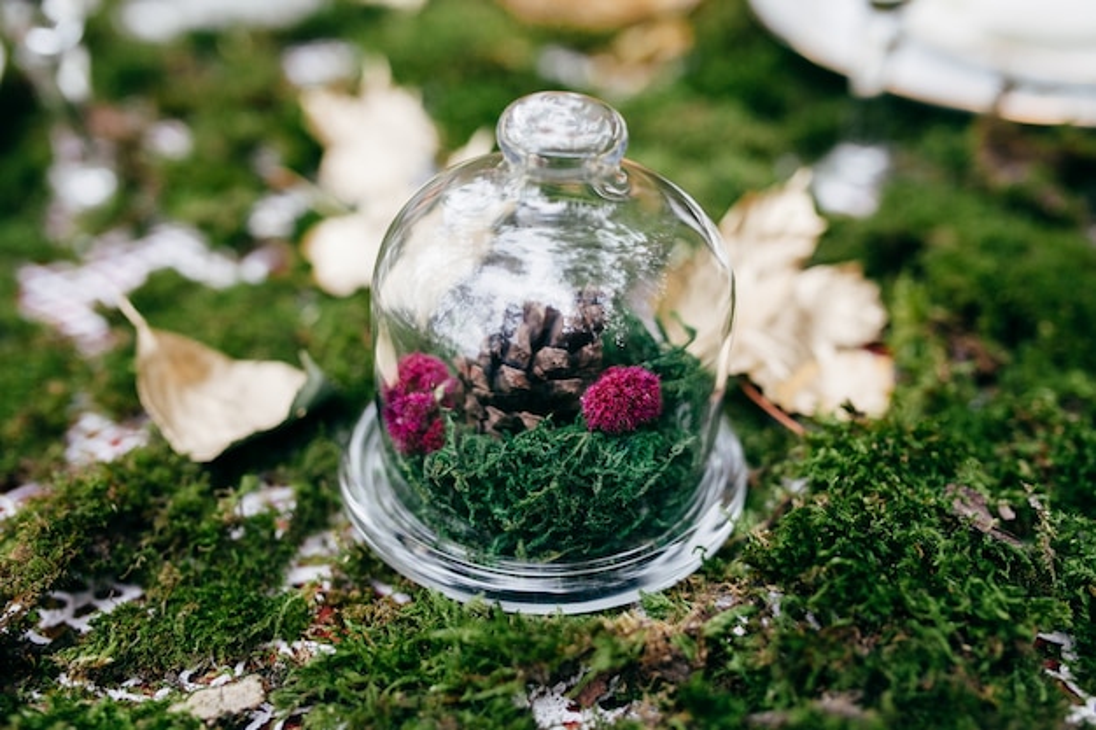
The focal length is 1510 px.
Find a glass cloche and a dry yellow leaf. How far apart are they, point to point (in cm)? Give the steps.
Glass cloche: at (548, 375), depth ≈ 37.5 cm
Dry yellow leaf: at (793, 310), depth ≈ 45.7 cm
Offset across the image ≈ 7.7 cm
Depth offset = 45.7 - 37.5 = 8.2 cm
Total distance = √(offset across the image² + depth offset²) = √(7.7² + 8.2²) = 11.2 cm
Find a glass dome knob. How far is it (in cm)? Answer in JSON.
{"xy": [562, 133], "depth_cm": 37.5}
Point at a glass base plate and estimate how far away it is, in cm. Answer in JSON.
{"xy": [536, 575], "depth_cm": 37.8}
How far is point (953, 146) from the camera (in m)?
0.573
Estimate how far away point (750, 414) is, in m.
0.450
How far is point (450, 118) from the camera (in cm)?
58.5
